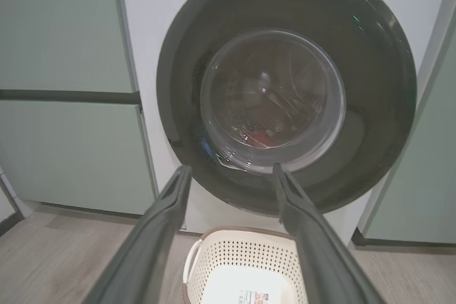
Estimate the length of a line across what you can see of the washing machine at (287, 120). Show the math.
Real size ≈ 55.2 cm
Edge pixels: (144, 120), (412, 120)
Size in the image = 412 - 144 = 268 px
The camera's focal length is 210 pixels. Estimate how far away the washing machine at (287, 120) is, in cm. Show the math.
Depth = focal length × real size / size in the image = 210 × 55.2 / 268 = 43.3 cm
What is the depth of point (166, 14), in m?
0.398
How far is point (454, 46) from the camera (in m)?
0.369
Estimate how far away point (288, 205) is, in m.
0.078
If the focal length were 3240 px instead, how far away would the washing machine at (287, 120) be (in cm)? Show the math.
Depth = focal length × real size / size in the image = 3240 × 55.2 / 268 = 667.3 cm
